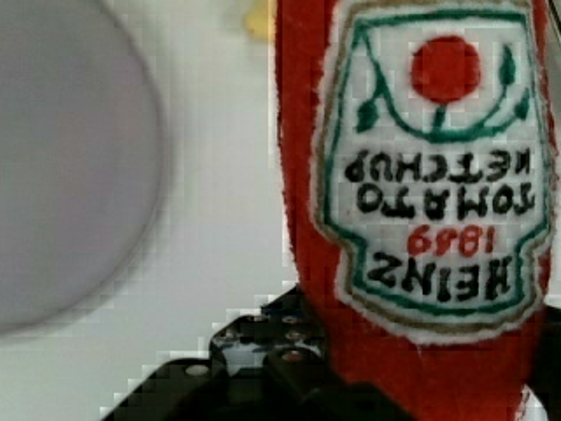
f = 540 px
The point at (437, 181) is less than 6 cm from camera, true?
no

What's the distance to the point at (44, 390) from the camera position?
about 38.6 cm

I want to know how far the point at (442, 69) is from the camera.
about 12.0 cm

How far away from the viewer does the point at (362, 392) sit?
about 8.8 cm

